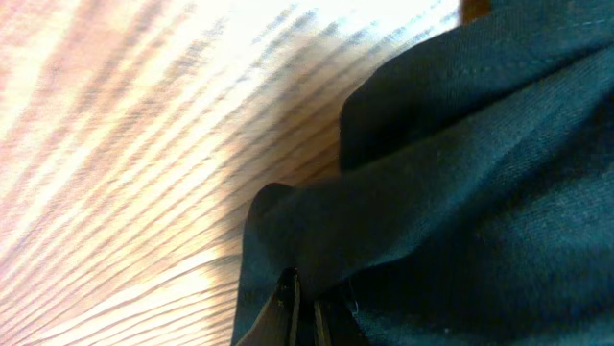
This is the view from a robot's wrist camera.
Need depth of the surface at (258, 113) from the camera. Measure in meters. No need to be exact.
0.13 m.
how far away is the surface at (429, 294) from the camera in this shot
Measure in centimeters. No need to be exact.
12 cm.
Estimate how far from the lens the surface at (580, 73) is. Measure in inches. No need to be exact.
4 in.
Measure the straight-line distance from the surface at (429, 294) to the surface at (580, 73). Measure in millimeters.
91 mm.
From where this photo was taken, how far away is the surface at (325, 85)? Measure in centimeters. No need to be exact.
12 cm.
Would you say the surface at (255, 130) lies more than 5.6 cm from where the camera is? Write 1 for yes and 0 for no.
1
